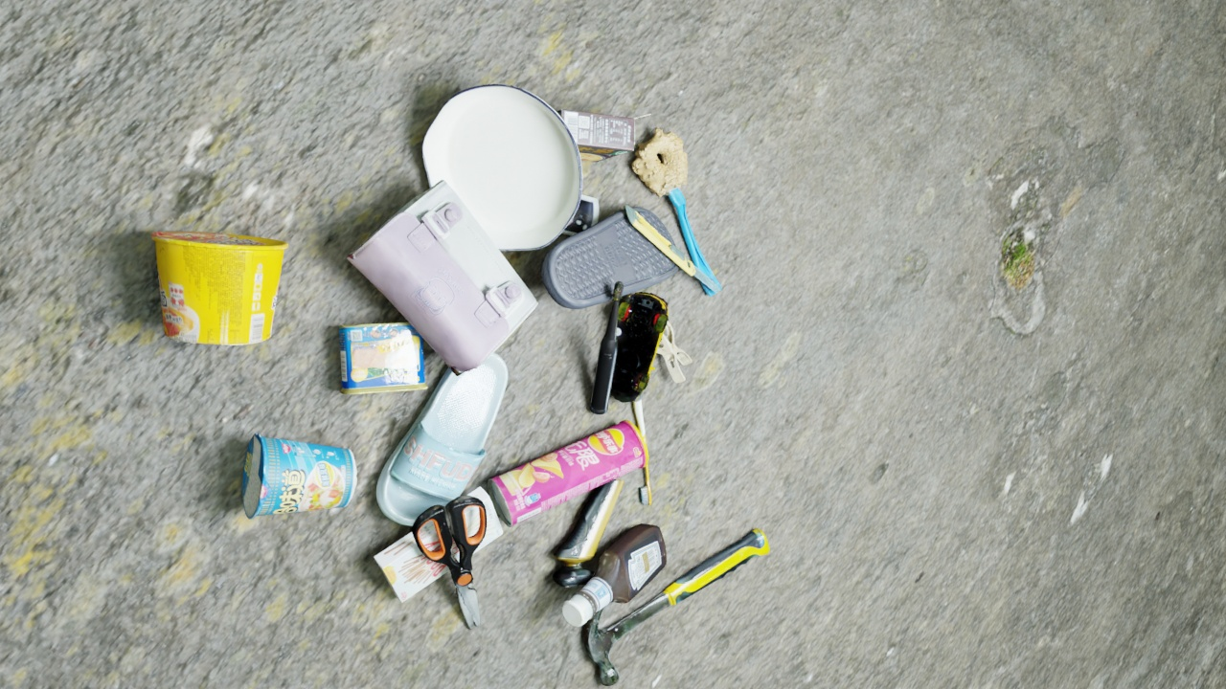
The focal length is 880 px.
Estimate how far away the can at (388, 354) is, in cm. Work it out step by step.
Edges: (340, 358), (424, 358)
Physical size parallel to the image plane ≈ 10.3 cm
Size in the image = 424 − 340 = 84 px
Distance from the camera = focal length × physical size ÷ size in the image = 880 × 10.3 ÷ 84 = 107.9 cm
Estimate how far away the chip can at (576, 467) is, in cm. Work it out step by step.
Edges: (496, 506), (643, 440)
Physical size parallel to the image plane ≈ 21.6 cm
Size in the image = √((643 − 496)² + (506 − 440)²) = 161 px
Distance from the camera = focal length × physical size ÷ size in the image = 880 × 21.6 ÷ 161 = 118.1 cm
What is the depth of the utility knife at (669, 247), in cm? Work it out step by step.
Edges: (624, 208), (717, 292)
Physical size parallel to the image plane ≈ 17.3 cm
Size in the image = √((717 − 624)² + (292 − 208)²) = 125 px
Distance from the camera = focal length × physical size ÷ size in the image = 880 × 17.3 ÷ 125 = 121.8 cm
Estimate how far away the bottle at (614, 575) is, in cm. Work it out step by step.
Edges: (567, 623), (661, 530)
Physical size parallel to the image plane ≈ 17.9 cm
Size in the image = √((661 − 567)² + (623 − 530)²) = 132 px
Distance from the camera = focal length × physical size ÷ size in the image = 880 × 17.9 ÷ 132 = 119.3 cm
